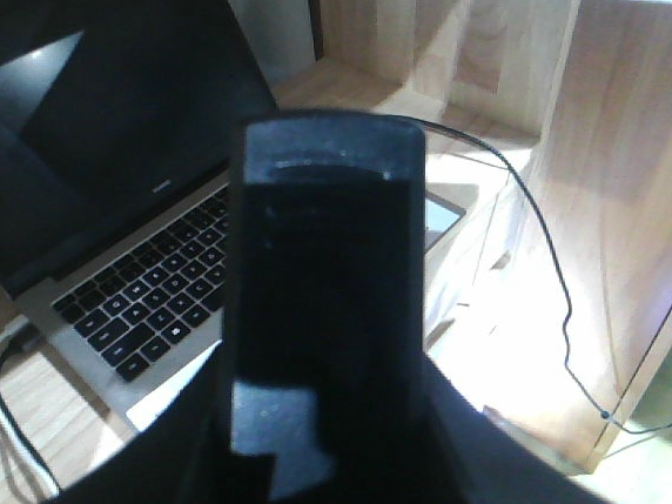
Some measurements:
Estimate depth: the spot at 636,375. 85.6cm.
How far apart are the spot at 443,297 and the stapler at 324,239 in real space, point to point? 49.3cm.
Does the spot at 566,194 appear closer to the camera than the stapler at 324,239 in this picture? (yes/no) No.
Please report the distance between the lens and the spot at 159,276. 46.9cm.
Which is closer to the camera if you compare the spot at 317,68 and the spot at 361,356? The spot at 361,356.
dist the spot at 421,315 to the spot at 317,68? 65.1cm.
